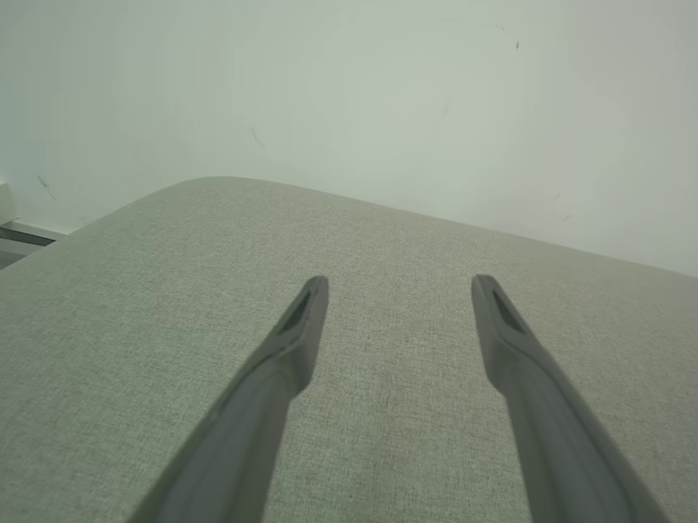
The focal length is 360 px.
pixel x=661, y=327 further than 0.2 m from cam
yes
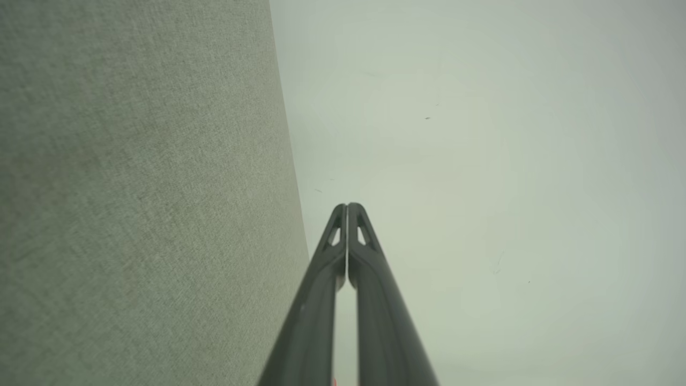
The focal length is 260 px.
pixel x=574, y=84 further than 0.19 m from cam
yes
